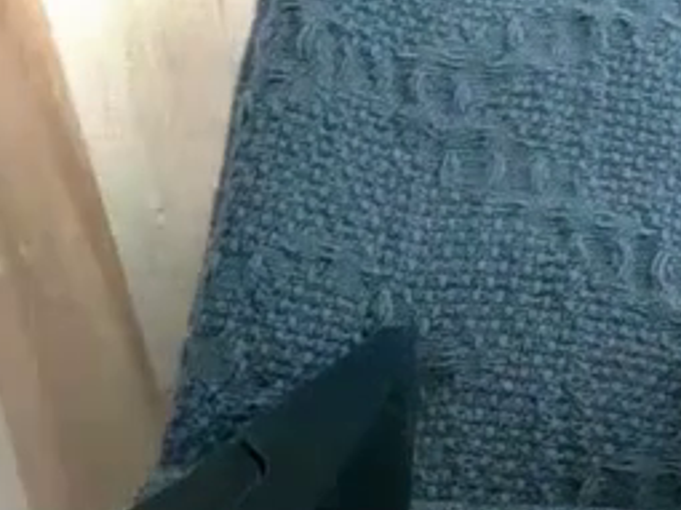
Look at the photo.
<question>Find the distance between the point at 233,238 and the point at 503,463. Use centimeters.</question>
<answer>4.3 cm</answer>
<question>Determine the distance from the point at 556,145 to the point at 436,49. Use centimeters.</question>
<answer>2.1 cm</answer>
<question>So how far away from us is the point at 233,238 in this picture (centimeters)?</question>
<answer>11.2 cm</answer>
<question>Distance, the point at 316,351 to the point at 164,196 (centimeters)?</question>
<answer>3.5 cm</answer>
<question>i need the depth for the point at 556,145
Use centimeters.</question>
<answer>11.2 cm</answer>
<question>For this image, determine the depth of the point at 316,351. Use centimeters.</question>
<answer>10.7 cm</answer>
